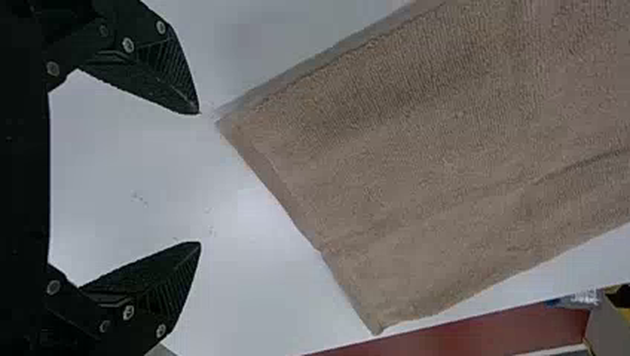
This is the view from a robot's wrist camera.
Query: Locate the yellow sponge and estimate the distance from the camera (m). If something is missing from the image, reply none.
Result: none
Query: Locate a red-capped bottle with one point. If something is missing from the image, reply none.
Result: none
